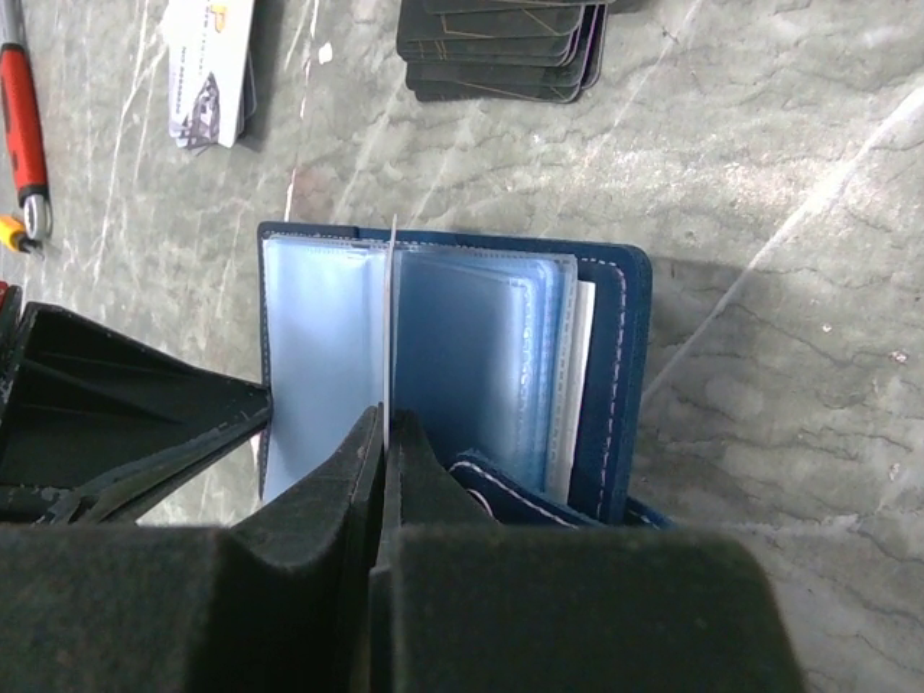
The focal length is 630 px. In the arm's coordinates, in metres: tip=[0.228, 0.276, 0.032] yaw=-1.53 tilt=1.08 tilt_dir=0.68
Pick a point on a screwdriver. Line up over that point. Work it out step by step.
Screwdriver: pixel (19, 104)
Spot straight below the gripper: (456, 410)
Offset right in the image ≈ -0.396 m
Offset up in the image ≈ 0.158 m
Image right, in the arm's axes = (cos(yaw), sin(yaw)) = (cos(-1.53), sin(-1.53)) = (0.041, -0.999)
Image up, in the arm's axes = (-sin(yaw), cos(yaw)) = (0.999, 0.041)
Move = offset right × image right + offset up × image up = -0.396 × (0.041, -0.999) + 0.158 × (0.999, 0.041) = (0.142, 0.402) m
Goal = tip + move = (0.228, 0.276) + (0.142, 0.402) = (0.370, 0.678) m
Length of the move = √(0.142² + 0.402²) = 0.426 m
Lined up to begin with (within 0.02 m)? 0.426 ≥ 0.02, so no
